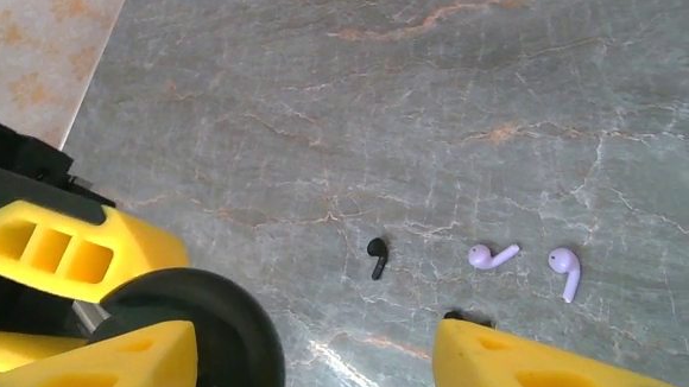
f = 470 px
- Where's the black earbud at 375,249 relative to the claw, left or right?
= right
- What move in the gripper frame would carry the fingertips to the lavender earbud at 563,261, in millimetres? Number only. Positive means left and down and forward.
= -154, 105, 162
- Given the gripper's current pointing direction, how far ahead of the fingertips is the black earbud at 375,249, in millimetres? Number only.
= 222
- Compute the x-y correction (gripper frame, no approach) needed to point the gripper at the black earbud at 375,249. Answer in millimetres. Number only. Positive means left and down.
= -47, 140
